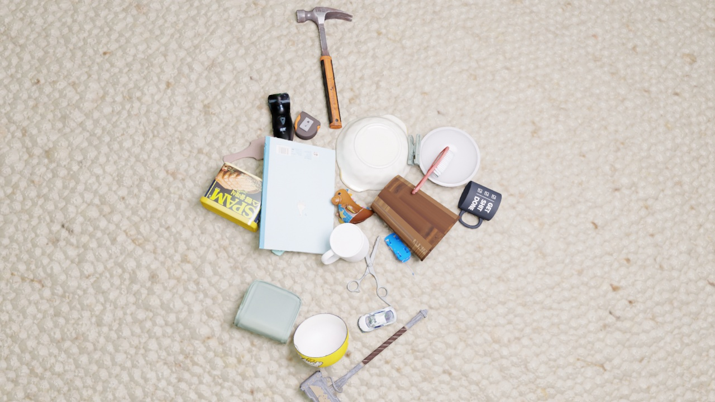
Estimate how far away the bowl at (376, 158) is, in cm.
121.1
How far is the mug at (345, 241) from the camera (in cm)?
113.3
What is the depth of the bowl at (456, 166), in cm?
123.2
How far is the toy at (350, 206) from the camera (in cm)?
119.1
